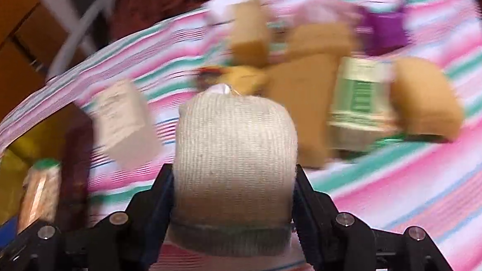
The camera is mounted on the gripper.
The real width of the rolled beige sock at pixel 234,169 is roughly 0.05 metres.
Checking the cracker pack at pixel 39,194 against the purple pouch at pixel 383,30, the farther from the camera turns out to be the purple pouch.
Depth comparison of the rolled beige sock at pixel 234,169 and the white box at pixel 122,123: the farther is the white box.
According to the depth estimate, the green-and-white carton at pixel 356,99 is 0.17 metres from the camera.
